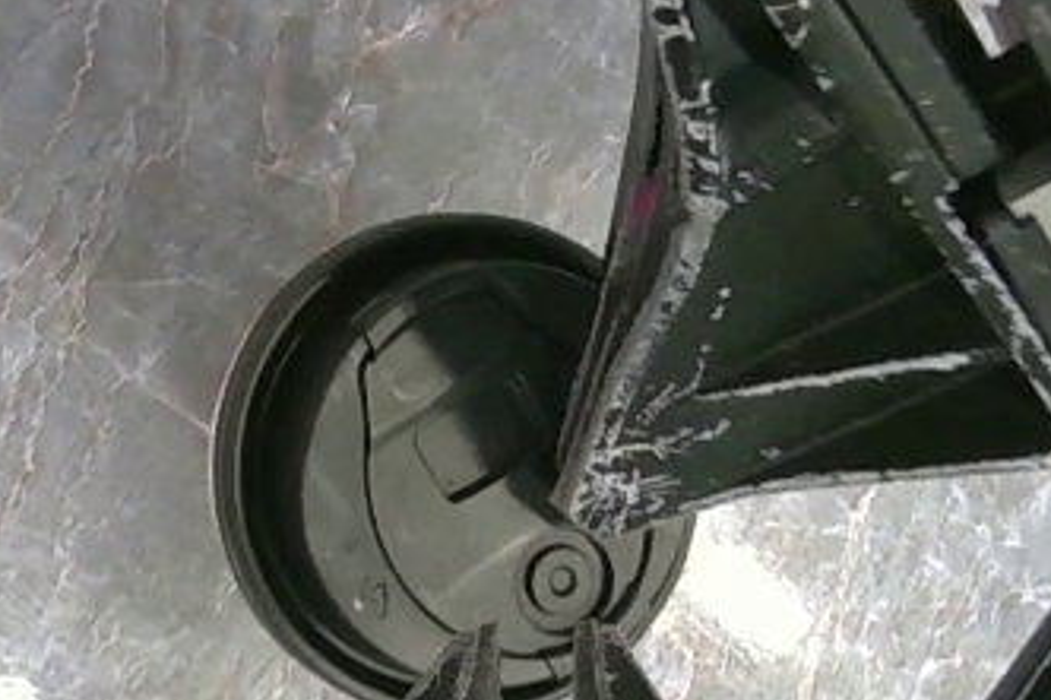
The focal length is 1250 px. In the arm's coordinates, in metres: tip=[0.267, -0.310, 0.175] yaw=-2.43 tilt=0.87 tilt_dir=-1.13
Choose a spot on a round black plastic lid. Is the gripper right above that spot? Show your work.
Round black plastic lid: at (390, 403)
Where the gripper would land: (437, 600)
Error right in the picture: about -0.007 m
Error up in the picture: about 0.031 m
Picture right, in the arm's axes = (cos(yaw), sin(yaw)) = (cos(-2.43), sin(-2.43)) = (-0.757, -0.653)
Picture up, in the arm's axes = (-sin(yaw), cos(yaw)) = (0.653, -0.757)
Move = error right * picture right + error up * picture up = -0.007 * (-0.757, -0.653) + 0.031 * (0.653, -0.757) = (0.026, -0.019) m
Target = tip + move = (0.267, -0.310) + (0.026, -0.019) = (0.293, -0.329) m
Length of the move = sqrt(0.026^2 + (-0.019)^2) = 0.032 m
Lined up (within 0.02 m)? 0.032 >= 0.02, so no
